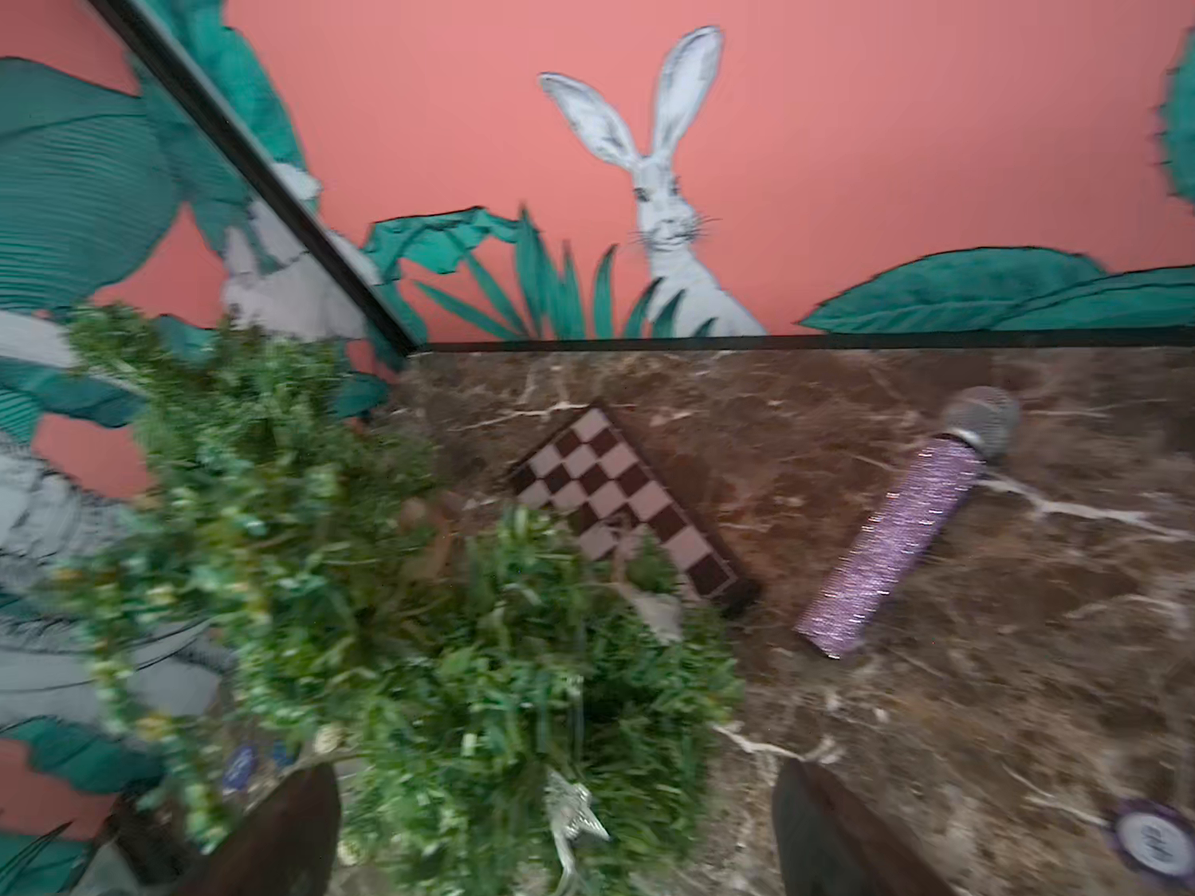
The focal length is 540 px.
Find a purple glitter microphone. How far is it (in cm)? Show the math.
Pixel: (981, 416)
Opposite edges: (818, 647), (1001, 391)
Span in the image = √((1001 - 818)² + (647 - 391)²) = 315 px
Real span ≈ 23.2 cm
Distance = focal length × real span / span in the image = 540 × 23.2 / 315 = 39.8 cm
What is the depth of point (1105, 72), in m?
0.34
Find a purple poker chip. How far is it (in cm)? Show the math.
Pixel: (1152, 835)
Opposite edges: (1146, 872), (1171, 808)
Span in the image = √((1171 - 1146)² + (872 - 808)²) = 69 px
Real span ≈ 3.7 cm
Distance = focal length × real span / span in the image = 540 × 3.7 / 69 = 29.0 cm
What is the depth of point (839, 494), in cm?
47.4
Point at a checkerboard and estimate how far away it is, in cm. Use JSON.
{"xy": [588, 476], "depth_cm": 57.6}
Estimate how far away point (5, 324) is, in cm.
56.1
